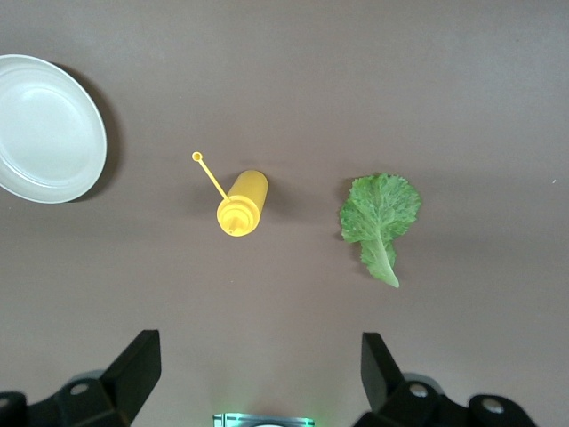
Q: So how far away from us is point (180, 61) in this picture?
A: 18.1 in.
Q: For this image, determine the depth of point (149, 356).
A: 5.4 in.
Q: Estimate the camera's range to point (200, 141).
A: 19.5 in.
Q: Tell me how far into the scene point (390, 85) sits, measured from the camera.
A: 18.3 in.
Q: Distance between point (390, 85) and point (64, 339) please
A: 27.0 in.
